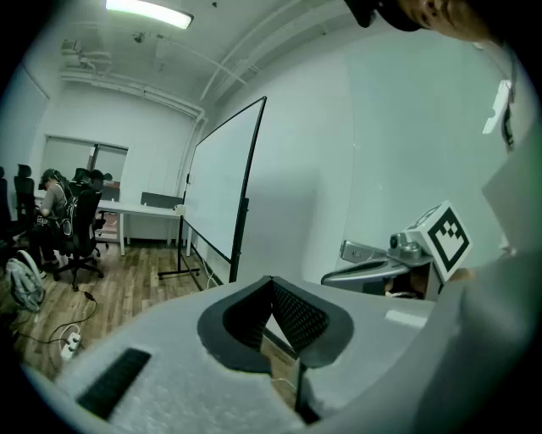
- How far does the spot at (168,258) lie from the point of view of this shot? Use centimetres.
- 173.8 centimetres
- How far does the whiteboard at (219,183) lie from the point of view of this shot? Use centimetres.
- 75.0 centimetres
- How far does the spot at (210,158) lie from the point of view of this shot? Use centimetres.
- 93.5 centimetres
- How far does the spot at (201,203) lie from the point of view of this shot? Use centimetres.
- 92.2 centimetres
